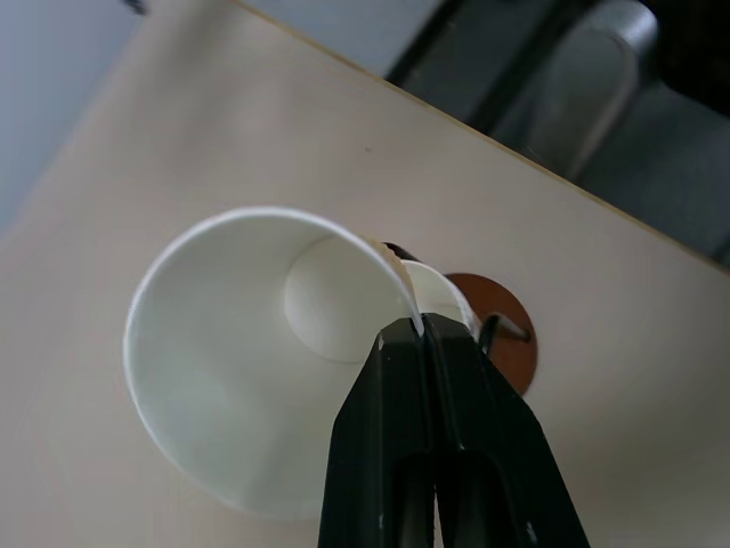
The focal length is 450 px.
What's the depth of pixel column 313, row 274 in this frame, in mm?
148
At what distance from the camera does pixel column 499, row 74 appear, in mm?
883
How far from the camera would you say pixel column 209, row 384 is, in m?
0.115
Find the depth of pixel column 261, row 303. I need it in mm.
141
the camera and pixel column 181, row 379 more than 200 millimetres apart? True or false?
false
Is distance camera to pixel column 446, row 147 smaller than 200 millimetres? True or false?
false
